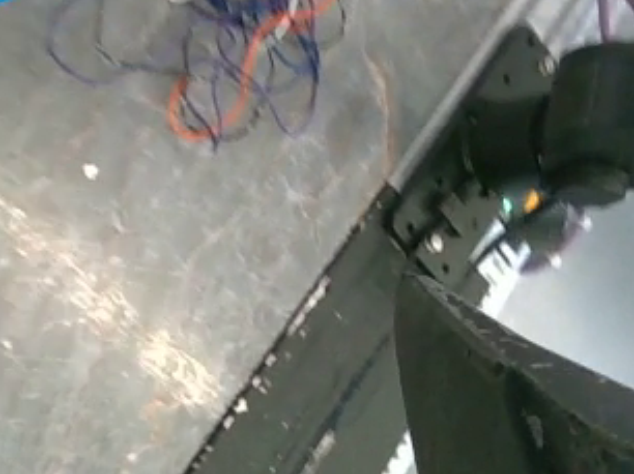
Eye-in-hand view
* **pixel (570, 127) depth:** 471 mm
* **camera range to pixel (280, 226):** 489 mm
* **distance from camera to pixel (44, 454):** 401 mm
